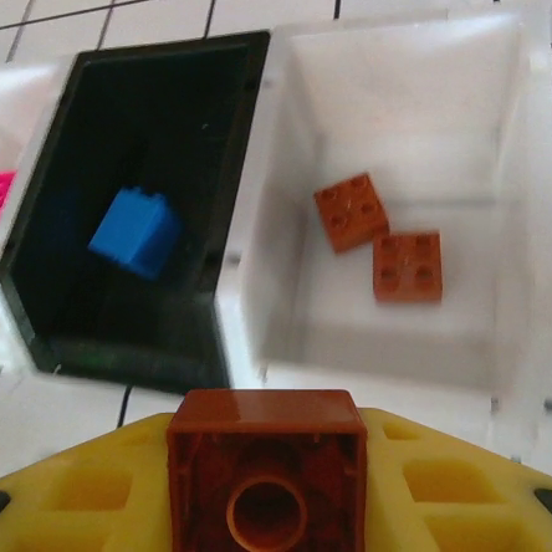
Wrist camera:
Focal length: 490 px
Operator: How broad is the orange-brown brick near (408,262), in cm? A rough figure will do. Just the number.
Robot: 3
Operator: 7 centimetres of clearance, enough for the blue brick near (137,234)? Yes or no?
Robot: Yes.
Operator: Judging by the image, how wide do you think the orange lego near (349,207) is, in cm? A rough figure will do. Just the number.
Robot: 3
